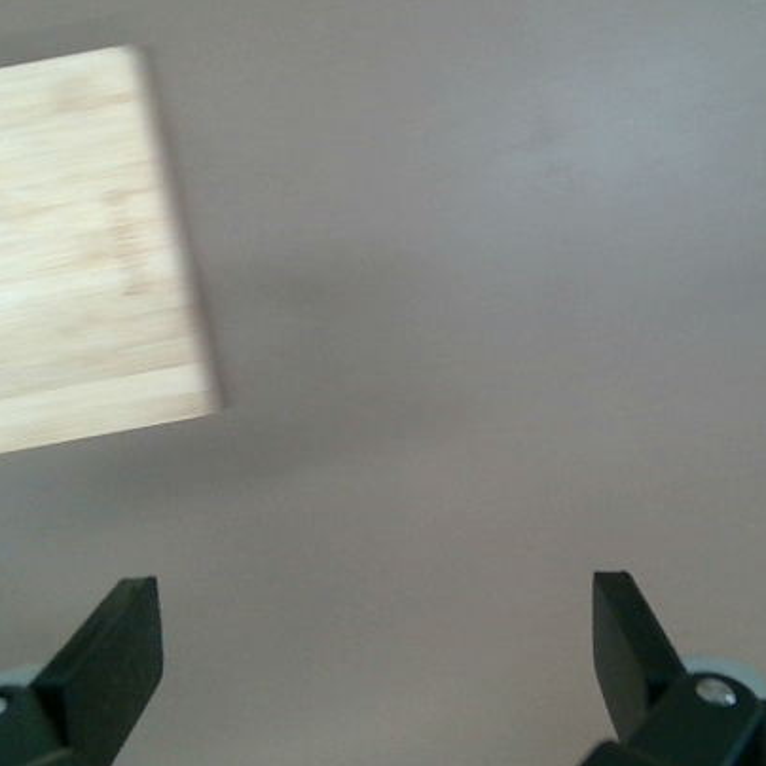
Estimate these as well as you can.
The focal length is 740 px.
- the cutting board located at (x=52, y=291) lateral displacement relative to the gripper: 8.8 inches to the left
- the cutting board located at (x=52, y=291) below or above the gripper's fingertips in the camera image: above
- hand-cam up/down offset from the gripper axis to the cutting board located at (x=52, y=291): 1.6 inches up
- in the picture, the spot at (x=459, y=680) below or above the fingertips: below
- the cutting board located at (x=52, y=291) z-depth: 18.3 inches
